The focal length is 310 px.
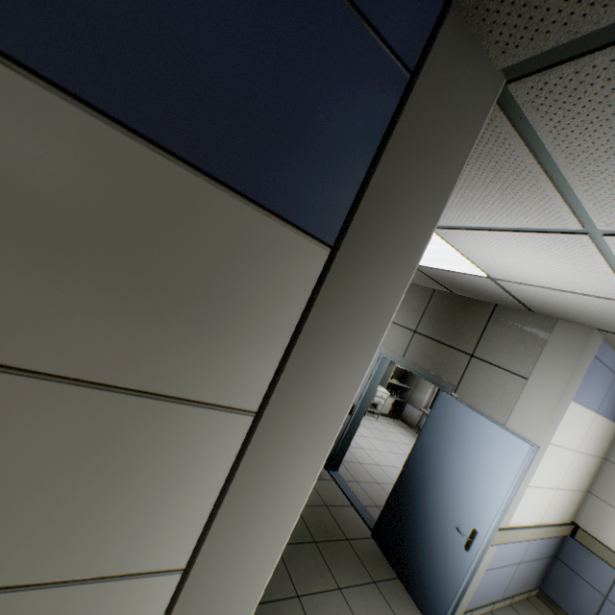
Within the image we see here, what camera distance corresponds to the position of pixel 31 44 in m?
0.49

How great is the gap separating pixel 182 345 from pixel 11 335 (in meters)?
0.30

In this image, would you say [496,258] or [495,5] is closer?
[495,5]

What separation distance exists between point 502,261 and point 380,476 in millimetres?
4707

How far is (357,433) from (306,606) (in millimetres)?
4594

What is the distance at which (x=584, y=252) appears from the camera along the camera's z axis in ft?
5.45

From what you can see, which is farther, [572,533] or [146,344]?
[572,533]

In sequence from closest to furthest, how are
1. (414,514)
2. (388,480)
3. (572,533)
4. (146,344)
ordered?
(146,344) → (414,514) → (572,533) → (388,480)

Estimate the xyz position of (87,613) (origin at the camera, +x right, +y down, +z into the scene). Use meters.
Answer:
(-0.56, 0.77, 0.78)

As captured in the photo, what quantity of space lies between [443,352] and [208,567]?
379cm

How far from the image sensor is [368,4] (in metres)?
0.72

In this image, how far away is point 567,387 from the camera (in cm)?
294

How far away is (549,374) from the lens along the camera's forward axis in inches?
120

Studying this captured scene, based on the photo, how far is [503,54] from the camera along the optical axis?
850 millimetres

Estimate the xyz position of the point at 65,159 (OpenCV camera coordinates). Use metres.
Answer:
(-0.43, -0.26, 0.54)

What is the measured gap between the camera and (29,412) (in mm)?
613

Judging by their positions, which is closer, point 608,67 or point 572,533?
point 608,67

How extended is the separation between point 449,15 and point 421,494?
4079 millimetres

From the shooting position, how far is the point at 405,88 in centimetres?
81

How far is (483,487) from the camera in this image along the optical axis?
302 cm

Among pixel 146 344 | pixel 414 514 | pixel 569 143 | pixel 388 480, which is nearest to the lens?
pixel 146 344

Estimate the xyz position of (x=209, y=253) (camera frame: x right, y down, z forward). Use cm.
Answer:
(-22, -12, 69)

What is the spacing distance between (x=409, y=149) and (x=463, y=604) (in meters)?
4.34
